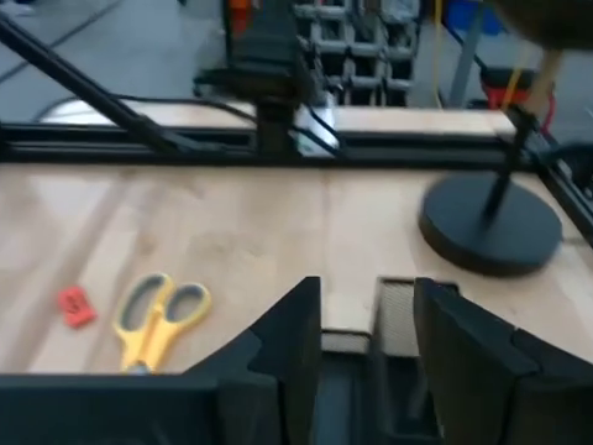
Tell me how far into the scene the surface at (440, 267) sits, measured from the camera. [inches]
15.7 in from the camera.
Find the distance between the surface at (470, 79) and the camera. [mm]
2414 mm from the camera.
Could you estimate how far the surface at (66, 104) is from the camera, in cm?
64.9 cm, roughly.
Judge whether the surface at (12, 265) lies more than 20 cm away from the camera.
Yes.
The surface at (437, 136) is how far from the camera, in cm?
56.2 cm, roughly.
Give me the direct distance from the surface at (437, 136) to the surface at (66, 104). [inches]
~22.6 in
